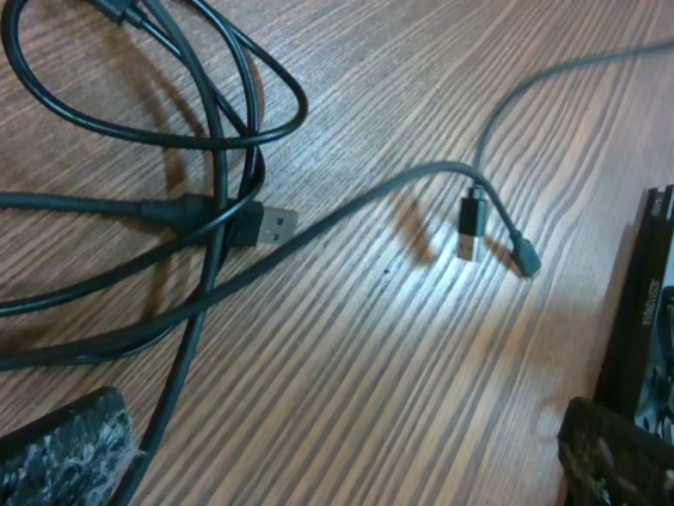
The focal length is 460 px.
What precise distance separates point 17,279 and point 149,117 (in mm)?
62

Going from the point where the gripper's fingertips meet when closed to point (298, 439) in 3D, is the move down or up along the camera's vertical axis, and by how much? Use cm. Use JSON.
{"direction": "down", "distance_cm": 3.4}

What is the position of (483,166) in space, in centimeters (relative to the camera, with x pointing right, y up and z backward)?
(8.3, 4.9, -25.5)

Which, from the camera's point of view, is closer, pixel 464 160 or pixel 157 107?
pixel 157 107

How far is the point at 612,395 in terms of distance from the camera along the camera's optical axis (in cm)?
29.5

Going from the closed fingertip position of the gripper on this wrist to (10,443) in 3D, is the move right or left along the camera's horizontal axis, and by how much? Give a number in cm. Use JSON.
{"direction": "left", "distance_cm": 5.1}

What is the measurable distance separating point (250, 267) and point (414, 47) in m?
0.15

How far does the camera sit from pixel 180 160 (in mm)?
152

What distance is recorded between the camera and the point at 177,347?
14.4 centimetres

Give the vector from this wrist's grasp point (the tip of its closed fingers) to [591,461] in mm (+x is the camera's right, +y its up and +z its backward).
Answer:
(45, -5, 13)

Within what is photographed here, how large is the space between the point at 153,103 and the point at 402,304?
0.416 feet

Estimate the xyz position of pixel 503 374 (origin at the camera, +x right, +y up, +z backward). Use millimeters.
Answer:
(91, -66, -244)

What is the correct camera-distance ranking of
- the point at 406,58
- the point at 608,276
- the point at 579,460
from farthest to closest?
the point at 608,276 → the point at 406,58 → the point at 579,460

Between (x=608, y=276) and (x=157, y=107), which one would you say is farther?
(x=608, y=276)

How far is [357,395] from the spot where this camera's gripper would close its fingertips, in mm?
91

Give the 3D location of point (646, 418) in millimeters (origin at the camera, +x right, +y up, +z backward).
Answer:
(197, -105, -281)

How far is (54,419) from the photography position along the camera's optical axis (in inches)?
3.04

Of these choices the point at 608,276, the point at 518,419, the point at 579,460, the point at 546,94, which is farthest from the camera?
the point at 608,276

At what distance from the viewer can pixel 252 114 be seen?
0.533 ft

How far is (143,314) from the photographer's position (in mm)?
139

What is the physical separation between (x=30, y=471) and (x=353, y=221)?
0.14m

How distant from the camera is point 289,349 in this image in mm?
168

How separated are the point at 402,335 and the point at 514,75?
19.5cm

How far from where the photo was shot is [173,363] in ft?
0.46

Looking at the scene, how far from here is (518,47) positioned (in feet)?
0.97

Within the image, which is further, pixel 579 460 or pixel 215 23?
pixel 215 23
